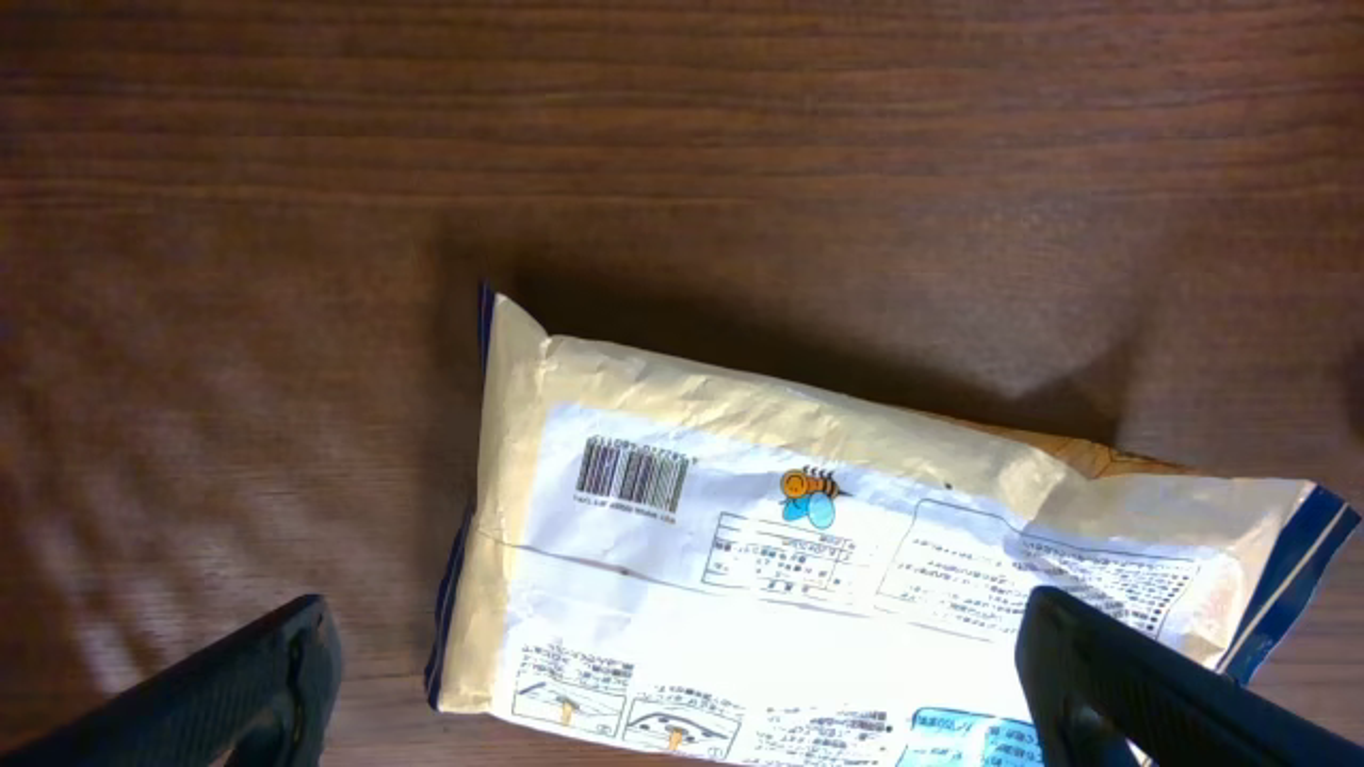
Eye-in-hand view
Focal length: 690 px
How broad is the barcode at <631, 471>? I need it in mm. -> 14 mm wide.
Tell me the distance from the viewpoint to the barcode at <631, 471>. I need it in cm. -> Somewhere near 16.6 cm.
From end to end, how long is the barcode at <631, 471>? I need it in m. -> I'd say 0.024 m.
